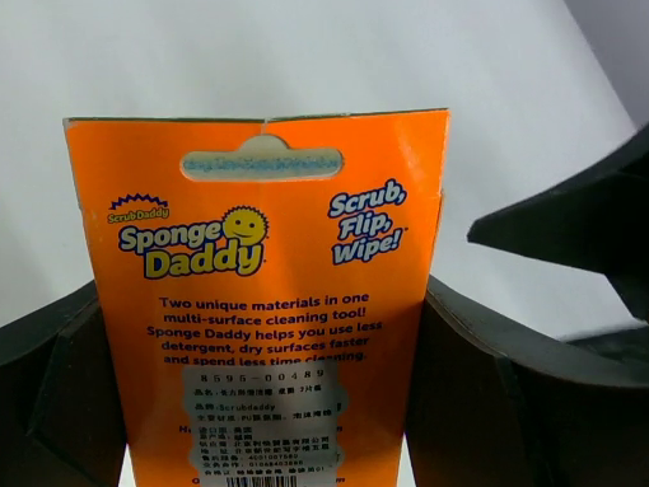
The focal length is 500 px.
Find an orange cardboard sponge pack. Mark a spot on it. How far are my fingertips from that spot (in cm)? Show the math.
Where the fingertips would meet: pixel (265, 267), depth: about 14.9 cm
Orange cardboard sponge pack: pixel (260, 249), depth: about 9.2 cm
Forward = object depth - fingertip depth = 9.2 - 14.9 = -5.7 cm
Right of the fingertips: about -0.1 cm
Down from the fingertips: about -1.0 cm
Straight-line distance = sqrt(forward^2 + right^2 + down^2) = sqrt((-5.7)^2 + (-0.1)^2 + (-1.0)^2) = 5.8 cm
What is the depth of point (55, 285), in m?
0.304
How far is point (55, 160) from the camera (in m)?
0.321
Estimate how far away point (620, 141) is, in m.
0.557
